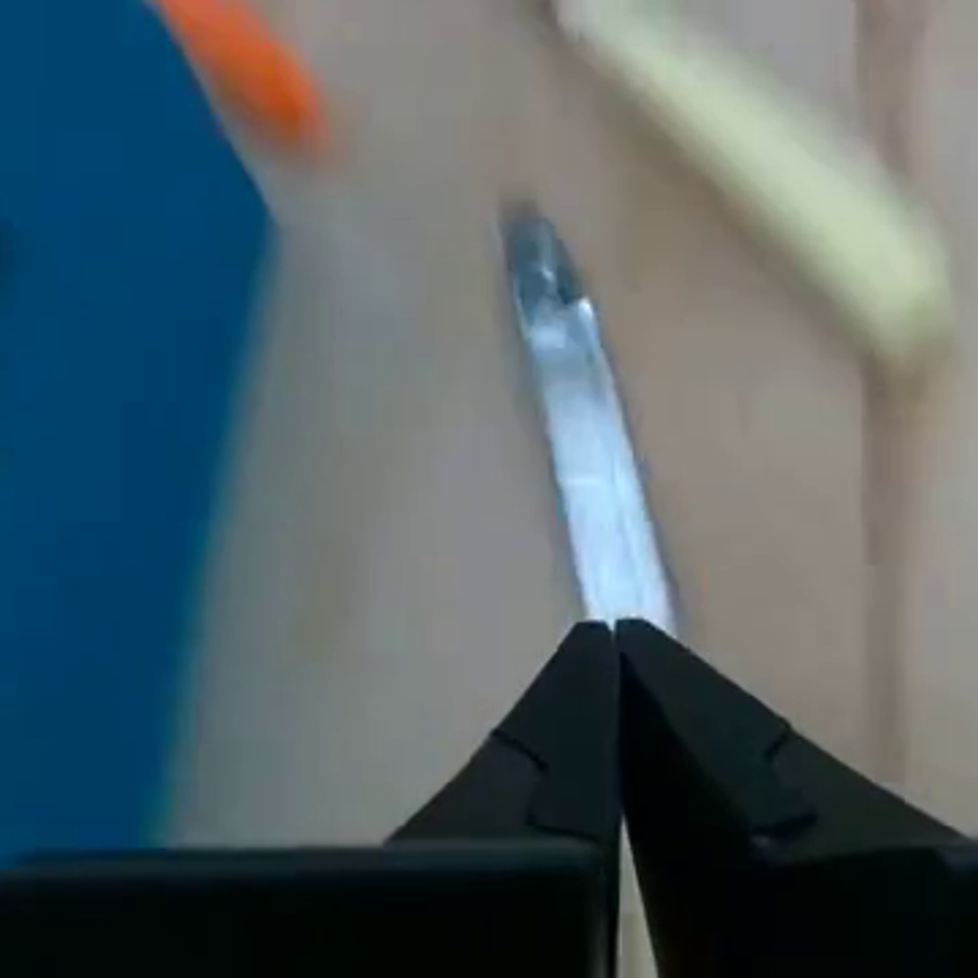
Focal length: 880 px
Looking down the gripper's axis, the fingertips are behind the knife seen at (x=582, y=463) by 2.6 in.
